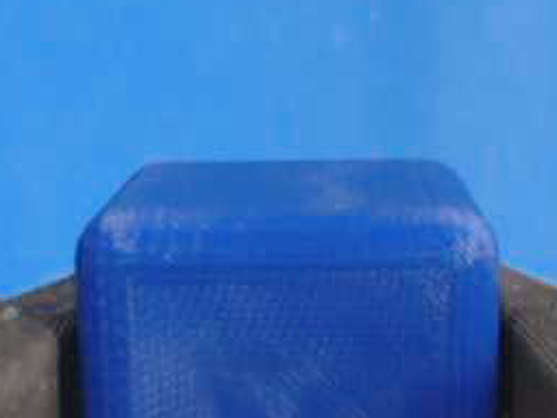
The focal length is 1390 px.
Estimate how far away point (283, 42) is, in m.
0.341
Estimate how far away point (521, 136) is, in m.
0.347
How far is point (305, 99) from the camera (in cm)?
34.4
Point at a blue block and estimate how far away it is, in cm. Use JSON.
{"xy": [290, 392], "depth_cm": 12.9}
